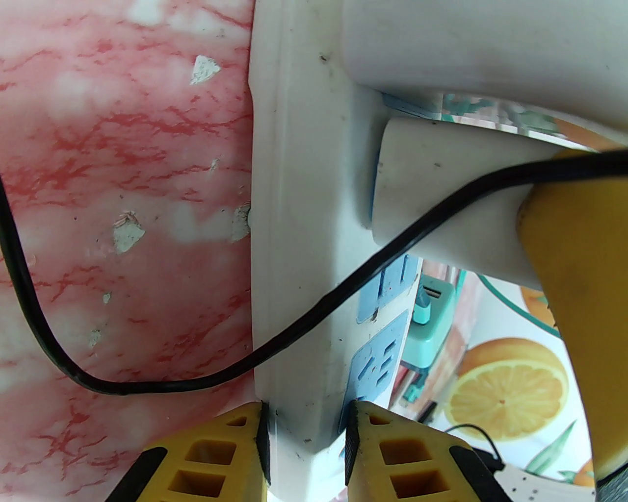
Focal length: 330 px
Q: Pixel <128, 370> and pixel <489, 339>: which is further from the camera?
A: pixel <489, 339>
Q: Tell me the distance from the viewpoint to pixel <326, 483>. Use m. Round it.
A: 0.10 m
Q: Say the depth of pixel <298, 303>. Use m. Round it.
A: 0.07 m
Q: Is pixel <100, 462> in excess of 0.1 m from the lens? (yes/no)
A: no
